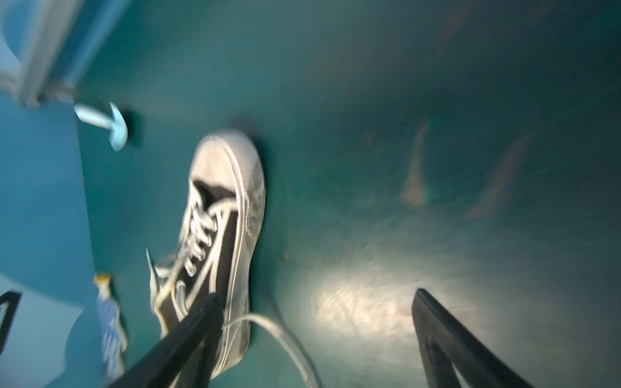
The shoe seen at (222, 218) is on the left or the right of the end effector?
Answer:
Left.
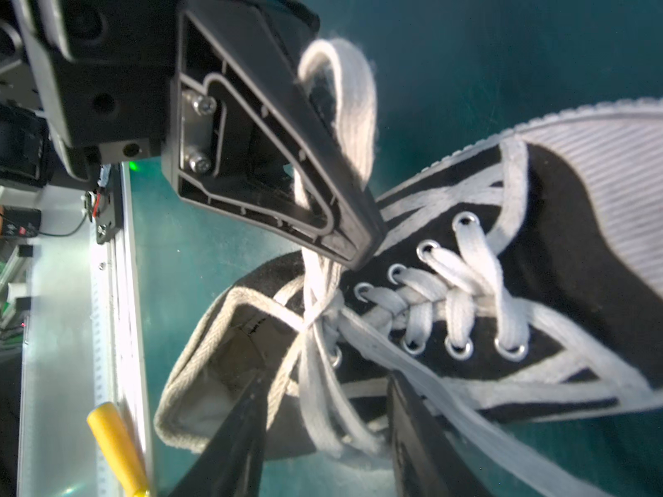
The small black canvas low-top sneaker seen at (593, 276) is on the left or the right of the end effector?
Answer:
Right.
